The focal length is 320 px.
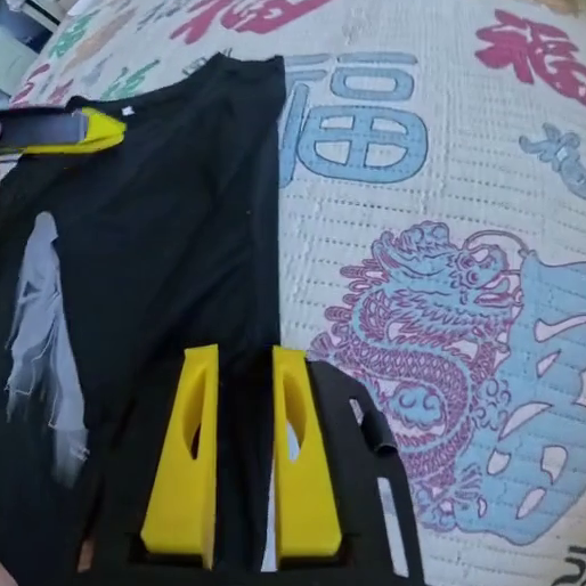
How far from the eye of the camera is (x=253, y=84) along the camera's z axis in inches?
8.63

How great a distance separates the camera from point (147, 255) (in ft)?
0.702

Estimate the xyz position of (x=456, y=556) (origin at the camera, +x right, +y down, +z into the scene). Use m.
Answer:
(0.090, 0.126, 0.117)

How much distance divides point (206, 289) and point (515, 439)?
0.612 feet

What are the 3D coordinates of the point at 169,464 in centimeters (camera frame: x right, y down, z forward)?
(-2.9, 4.0, 6.4)

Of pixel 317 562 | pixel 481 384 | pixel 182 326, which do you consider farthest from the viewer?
pixel 182 326

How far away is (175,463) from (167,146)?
242mm

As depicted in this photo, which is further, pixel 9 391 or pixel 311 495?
pixel 9 391

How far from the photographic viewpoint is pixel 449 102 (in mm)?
183

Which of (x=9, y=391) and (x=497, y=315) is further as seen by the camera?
(x=9, y=391)

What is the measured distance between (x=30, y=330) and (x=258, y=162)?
0.262 metres

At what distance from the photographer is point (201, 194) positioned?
0.215 m

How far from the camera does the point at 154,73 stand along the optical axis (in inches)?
11.03

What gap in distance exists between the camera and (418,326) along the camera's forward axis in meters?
0.153

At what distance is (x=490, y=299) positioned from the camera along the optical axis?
14.8 cm

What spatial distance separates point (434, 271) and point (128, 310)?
0.641 feet

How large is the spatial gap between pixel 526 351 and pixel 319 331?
106mm

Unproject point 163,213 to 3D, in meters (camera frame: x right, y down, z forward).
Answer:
(-0.091, -0.060, 0.220)

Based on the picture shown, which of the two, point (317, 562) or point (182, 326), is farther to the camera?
point (182, 326)

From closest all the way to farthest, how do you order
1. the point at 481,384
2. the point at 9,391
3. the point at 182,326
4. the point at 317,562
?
the point at 317,562
the point at 481,384
the point at 182,326
the point at 9,391

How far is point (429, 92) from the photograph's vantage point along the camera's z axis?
18.8 centimetres

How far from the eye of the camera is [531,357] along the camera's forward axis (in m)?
0.135

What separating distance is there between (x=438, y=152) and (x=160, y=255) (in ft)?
0.619
